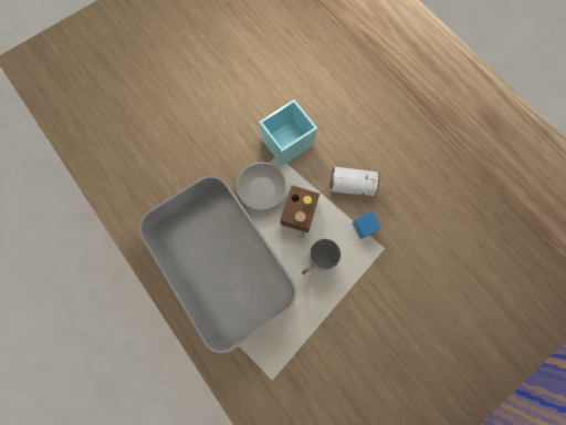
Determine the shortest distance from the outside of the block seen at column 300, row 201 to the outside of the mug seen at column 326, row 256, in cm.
3.6 cm
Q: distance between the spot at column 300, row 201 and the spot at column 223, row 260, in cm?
25.0 cm
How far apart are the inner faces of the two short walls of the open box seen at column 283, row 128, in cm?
10.2 cm
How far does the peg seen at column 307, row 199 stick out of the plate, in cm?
1.8 cm
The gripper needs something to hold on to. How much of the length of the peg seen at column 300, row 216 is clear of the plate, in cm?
1.1 cm
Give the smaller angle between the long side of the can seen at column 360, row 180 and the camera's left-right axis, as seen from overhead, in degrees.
7 deg
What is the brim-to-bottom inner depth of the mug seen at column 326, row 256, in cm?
6.9 cm
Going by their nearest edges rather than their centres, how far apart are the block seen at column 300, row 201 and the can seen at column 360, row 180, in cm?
3.6 cm
